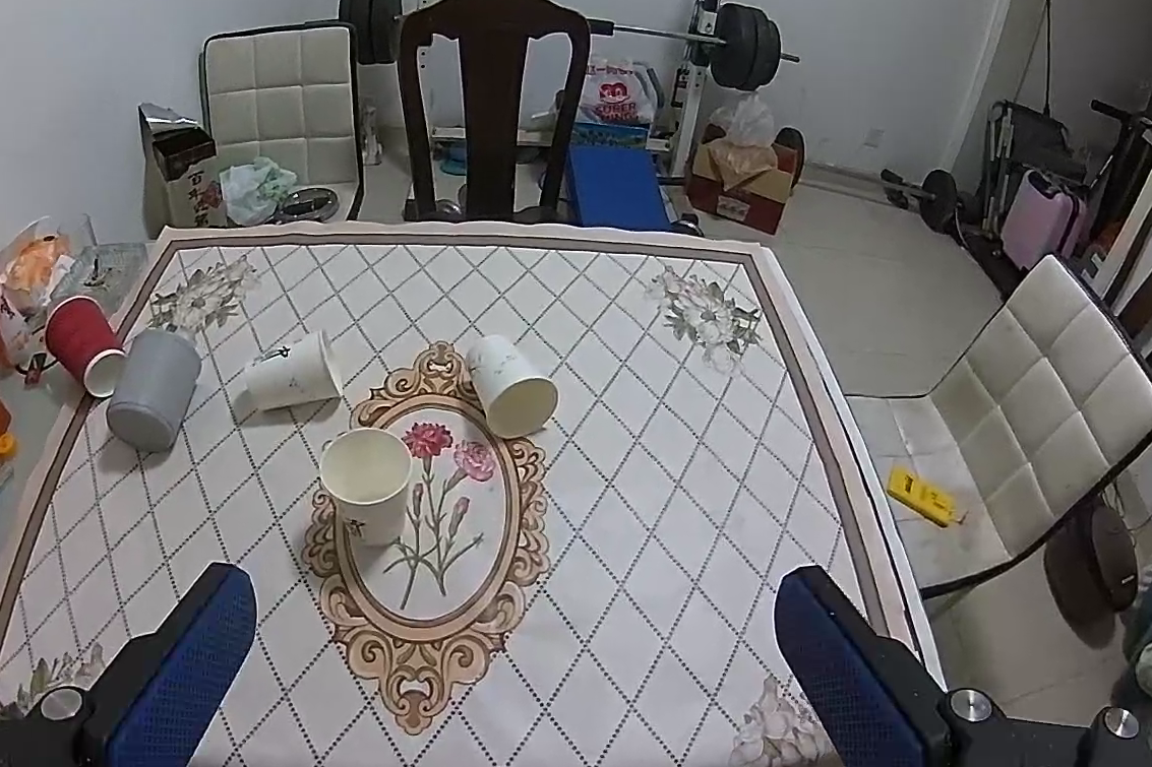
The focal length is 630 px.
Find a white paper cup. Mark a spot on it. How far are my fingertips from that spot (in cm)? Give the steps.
Where the fingertips would meet: at (518, 563), depth: about 12.9 cm
White paper cup: at (367, 486), depth: about 48.7 cm
Ahead = object depth - fingertip depth = 48.7 - 12.9 = 35.8 cm
Right of the fingertips: about -11.7 cm
Down from the fingertips: about 4.0 cm
Total distance = sqrt(ahead^2 + right^2 + down^2) = sqrt(35.8^2 + (-11.7)^2 + 4.0^2) = 37.9 cm
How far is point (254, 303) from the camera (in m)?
0.731
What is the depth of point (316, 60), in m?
1.319
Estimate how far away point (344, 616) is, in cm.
48.2
